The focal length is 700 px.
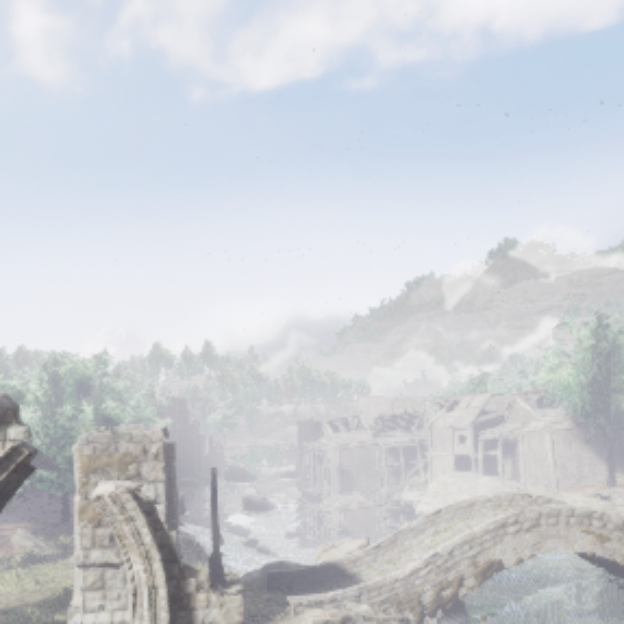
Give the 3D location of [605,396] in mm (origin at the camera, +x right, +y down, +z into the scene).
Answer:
(21228, 6536, 52140)

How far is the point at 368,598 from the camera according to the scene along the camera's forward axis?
23.8 metres

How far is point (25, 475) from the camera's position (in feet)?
34.7

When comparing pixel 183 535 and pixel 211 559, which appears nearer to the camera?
pixel 211 559

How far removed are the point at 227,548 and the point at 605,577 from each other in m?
22.6

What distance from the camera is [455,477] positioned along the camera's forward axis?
60.0 meters

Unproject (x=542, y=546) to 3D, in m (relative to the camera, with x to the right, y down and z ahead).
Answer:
(8.30, 8.72, 25.59)

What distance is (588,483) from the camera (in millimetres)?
58332

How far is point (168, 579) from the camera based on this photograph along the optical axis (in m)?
10.8

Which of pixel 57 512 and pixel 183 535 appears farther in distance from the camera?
pixel 57 512

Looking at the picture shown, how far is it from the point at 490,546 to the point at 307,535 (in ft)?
109

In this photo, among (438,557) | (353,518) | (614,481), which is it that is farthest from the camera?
(353,518)

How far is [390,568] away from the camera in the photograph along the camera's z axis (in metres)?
26.6

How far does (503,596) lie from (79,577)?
20327 millimetres

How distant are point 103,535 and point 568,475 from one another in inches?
1860

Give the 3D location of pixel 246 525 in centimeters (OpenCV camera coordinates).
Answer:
(-645, 2082, 6554)

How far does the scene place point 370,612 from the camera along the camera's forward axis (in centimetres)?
2328

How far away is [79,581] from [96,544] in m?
1.53

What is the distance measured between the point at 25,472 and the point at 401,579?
17033 millimetres

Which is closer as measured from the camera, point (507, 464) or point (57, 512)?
point (57, 512)

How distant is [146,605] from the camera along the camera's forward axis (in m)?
10.6

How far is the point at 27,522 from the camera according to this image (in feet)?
166

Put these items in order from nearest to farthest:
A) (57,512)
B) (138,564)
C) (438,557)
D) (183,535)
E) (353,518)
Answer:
(138,564), (438,557), (183,535), (57,512), (353,518)
